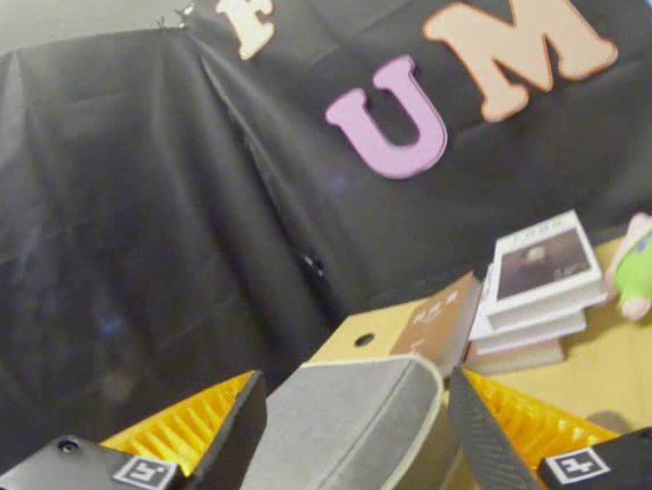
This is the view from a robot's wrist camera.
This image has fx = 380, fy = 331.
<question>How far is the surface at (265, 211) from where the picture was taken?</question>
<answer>around 117.2 cm</answer>
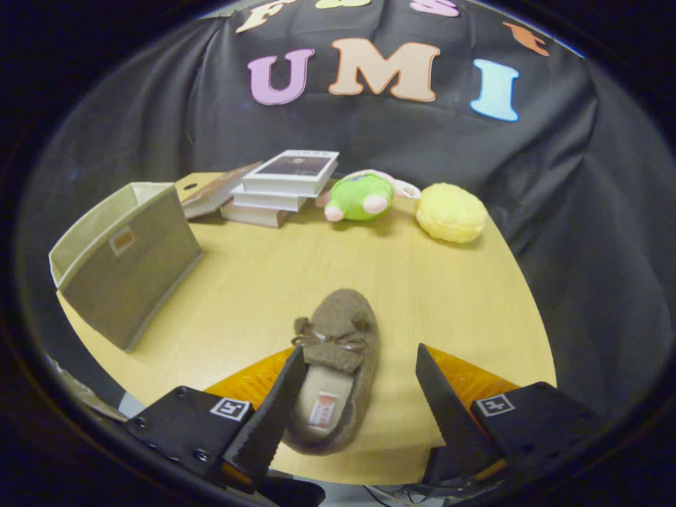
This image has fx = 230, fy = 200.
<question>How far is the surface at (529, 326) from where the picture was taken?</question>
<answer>around 26.6 cm</answer>
